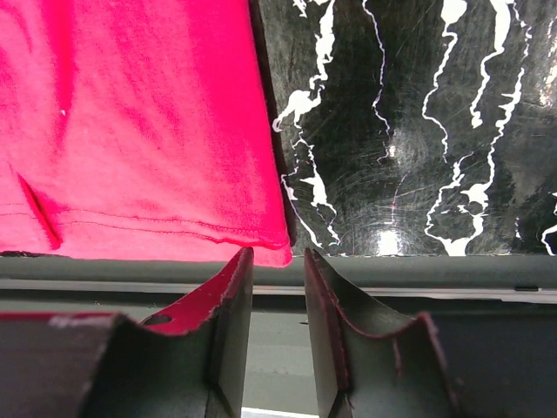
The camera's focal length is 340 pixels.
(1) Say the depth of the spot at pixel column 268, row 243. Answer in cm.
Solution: Its depth is about 16.4 centimetres.
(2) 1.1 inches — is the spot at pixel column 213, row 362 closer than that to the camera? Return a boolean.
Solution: false
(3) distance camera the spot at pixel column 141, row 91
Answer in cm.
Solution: 13.7 centimetres.
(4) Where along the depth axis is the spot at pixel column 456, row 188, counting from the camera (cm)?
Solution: Around 13.9 centimetres.
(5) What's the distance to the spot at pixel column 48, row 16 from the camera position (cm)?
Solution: I'd say 12.7 centimetres.
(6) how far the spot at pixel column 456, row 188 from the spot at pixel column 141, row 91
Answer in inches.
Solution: ~5.3 inches
